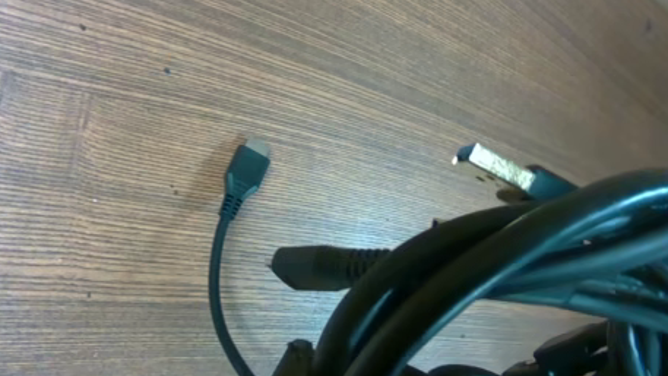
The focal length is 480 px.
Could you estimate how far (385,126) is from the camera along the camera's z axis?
34.3cm

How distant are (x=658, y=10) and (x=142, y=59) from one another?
61.5cm

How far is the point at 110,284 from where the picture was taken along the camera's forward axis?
0.796ft

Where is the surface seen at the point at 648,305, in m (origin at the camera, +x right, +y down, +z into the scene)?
(0.071, 0.026, 0.105)

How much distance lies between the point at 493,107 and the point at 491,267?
359mm

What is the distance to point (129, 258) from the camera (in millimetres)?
247

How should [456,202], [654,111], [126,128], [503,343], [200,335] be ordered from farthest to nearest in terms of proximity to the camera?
[654,111], [503,343], [456,202], [200,335], [126,128]

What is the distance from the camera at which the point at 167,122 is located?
25.8 cm

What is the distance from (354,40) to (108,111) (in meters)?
0.166

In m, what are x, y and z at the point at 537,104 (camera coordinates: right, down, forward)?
(0.191, -0.078, 0.445)

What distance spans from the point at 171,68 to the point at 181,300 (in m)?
0.128

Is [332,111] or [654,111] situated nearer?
[332,111]

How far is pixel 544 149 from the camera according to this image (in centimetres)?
45.3

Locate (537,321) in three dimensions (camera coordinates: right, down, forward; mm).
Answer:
(196, 129, 452)

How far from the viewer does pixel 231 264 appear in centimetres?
27.9

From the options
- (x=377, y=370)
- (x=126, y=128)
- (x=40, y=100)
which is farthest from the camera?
(x=126, y=128)

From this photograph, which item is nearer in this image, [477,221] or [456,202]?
[477,221]

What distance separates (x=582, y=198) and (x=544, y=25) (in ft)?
1.394

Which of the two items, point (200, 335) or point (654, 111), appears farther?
point (654, 111)

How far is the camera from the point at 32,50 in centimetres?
22.3

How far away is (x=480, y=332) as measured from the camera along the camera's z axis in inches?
15.98

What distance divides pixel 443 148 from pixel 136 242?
0.237m

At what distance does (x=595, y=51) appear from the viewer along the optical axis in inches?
19.70
